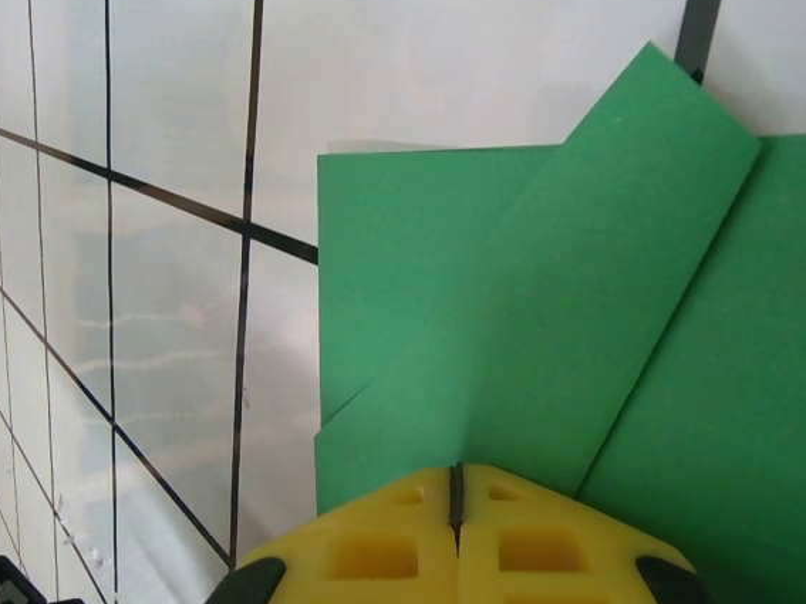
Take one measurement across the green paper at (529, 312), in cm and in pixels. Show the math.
Actual span ≈ 3.0 cm
Edges: (468, 262), (627, 393)
Span in the image = √((627 − 468)² + (393 − 262)²) = 206 px
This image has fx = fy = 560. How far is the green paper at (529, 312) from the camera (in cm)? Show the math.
Depth = focal length × actual span / span in the image = 560 × 3.0 / 206 = 8.2 cm
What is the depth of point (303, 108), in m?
0.118
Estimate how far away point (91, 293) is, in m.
0.229
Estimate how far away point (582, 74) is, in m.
0.075
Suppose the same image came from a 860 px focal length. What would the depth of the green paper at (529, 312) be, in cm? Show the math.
Depth = focal length × actual span / span in the image = 860 × 3.0 / 206 = 12.5 cm
